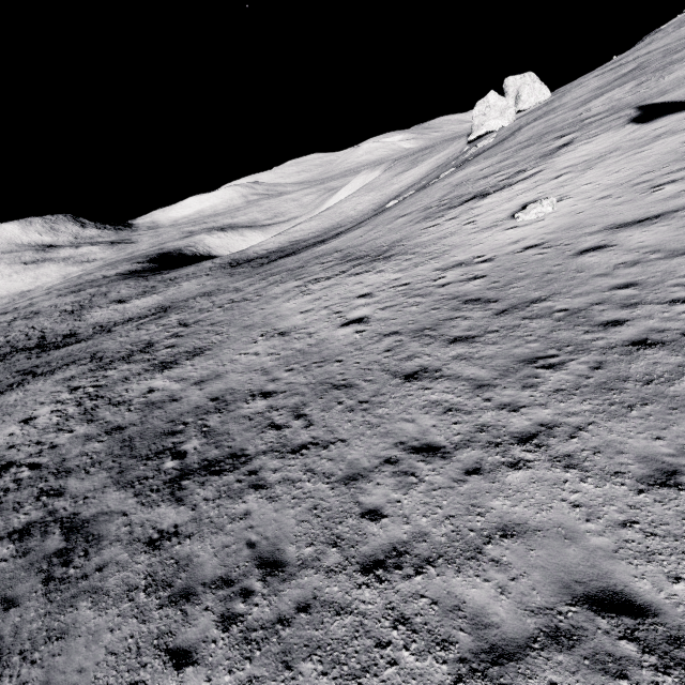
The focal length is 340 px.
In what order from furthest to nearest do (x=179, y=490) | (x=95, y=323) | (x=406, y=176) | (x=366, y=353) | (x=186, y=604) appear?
(x=406, y=176) > (x=95, y=323) > (x=366, y=353) > (x=179, y=490) > (x=186, y=604)

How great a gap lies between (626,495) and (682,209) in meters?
12.5

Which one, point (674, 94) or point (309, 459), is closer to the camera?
point (309, 459)

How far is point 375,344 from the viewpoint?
13.7 metres

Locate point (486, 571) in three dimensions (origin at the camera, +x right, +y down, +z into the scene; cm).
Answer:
(234, 371, 556)

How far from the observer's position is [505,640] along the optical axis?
4.76m

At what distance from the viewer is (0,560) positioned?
32.3 ft

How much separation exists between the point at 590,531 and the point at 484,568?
1.80 m

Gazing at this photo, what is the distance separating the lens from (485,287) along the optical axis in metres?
14.0

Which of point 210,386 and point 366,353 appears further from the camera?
point 210,386

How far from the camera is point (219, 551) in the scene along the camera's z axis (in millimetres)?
7684

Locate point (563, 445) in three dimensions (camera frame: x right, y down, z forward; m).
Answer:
(4.48, 2.09, 6.94)

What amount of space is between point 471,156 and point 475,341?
44085mm

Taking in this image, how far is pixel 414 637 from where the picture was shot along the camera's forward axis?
16.9ft

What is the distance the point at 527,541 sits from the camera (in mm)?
5723

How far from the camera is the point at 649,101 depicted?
82.2ft

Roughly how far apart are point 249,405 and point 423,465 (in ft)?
24.8

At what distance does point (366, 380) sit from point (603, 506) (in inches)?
278

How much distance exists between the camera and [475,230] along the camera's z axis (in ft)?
65.6

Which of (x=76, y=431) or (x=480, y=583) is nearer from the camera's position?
(x=480, y=583)

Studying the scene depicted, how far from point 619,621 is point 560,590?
0.68 meters

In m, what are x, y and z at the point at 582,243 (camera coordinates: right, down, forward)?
(9.57, -3.94, 13.64)

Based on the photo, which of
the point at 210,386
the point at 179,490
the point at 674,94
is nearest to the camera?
the point at 179,490
